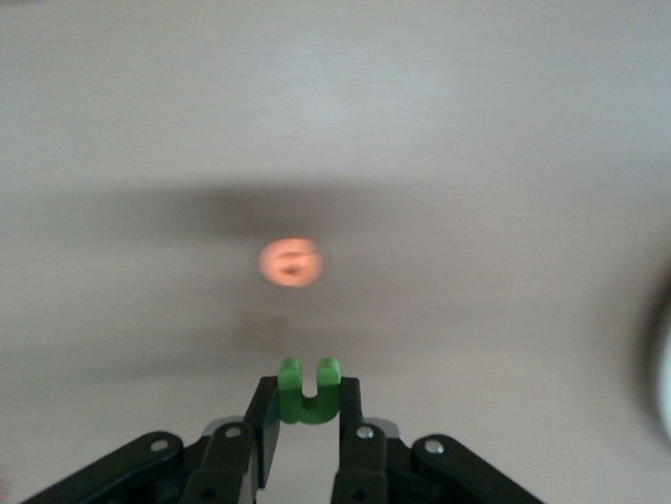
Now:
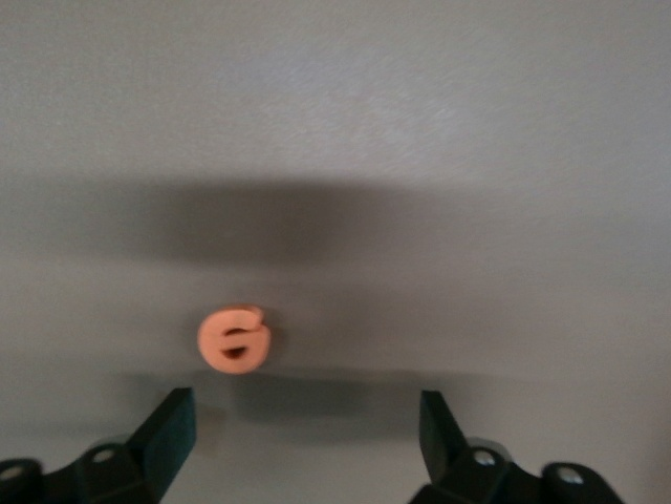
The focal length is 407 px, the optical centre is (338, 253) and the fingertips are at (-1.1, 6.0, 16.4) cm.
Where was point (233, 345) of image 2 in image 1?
[288, 265]
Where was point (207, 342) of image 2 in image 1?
[266, 266]
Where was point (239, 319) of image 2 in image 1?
[291, 245]
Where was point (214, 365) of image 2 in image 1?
[275, 282]
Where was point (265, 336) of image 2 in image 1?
[317, 258]
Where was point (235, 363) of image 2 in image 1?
[292, 278]
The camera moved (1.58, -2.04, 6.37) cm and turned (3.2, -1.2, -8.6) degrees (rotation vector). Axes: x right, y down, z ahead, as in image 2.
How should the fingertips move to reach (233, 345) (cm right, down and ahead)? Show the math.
In image 1: (288, 265)
Lens distortion: small
With the camera's turn undone = (288, 265) rotated by (-3.2, 1.2, 8.6) degrees = (294, 281)
Parallax in y = 281 - 345 = -64 px
Pixels from centre = 281 - 253 = 28 px
Depth = (focal length × move down - pixels from centre × move ahead) / parallax = (407 × (-2.04) - 28 × 6.37) / (-64) = (-830.28 - 178.36) / (-64) = -1008.64 / (-64) = 15.8 cm
Right of the camera = (x - centre x) × depth / focal length = (233 - 338) × 15.8 / 407 = -4.1 cm
Down from the camera = (y - centre y) × depth / focal length = (345 - 253) × 15.8 / 407 = 3.6 cm
From the fingertips = (right, down, depth) - fingertips = (-4.1, 3.6, 15.8) - (-1.1, 6.0, 16.4) = (-3.0, -2.4, -0.6) cm
Between the fingers? no
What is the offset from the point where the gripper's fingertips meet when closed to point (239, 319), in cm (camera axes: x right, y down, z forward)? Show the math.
In image 1: (291, 245)
Lens distortion: small
With the camera's turn undone = (291, 245) rotated by (-3.2, 1.2, 8.6) degrees = (300, 261)
Parallax in x = 300 - 239 = 61 px
Pixels from centre = 300 - 338 = -38 px
Depth = (focal length × move right - pixels from centre × move ahead) / parallax = (407 × 1.58 - (-38) × 6.37) / 61 = (643.06 - (-242.06)) / 61 = 885.12 / 61 = 14.5 cm
Right of the camera = (x - centre x) × depth / focal length = (239 - 338) × 14.5 / 407 = -3.5 cm
Down from the camera = (y - centre y) × depth / focal length = (319 - 253) × 14.5 / 407 = 2.4 cm
From the fingertips = (right, down, depth) - fingertips = (-3.5, 2.4, 14.5) - (-1.1, 6.0, 16.4) = (-2.4, -3.6, -1.9) cm
Between the fingers? no
